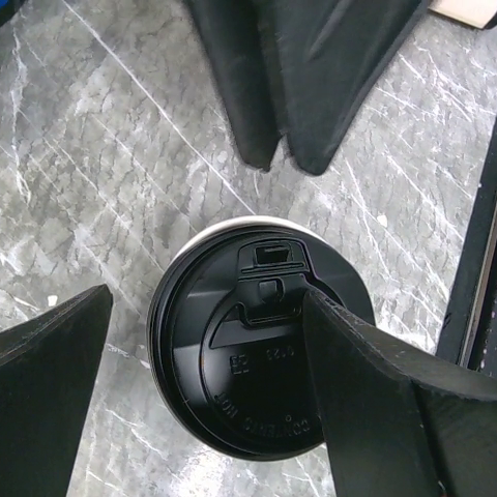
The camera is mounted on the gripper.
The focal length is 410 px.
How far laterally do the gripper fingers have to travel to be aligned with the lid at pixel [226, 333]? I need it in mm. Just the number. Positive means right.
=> 8
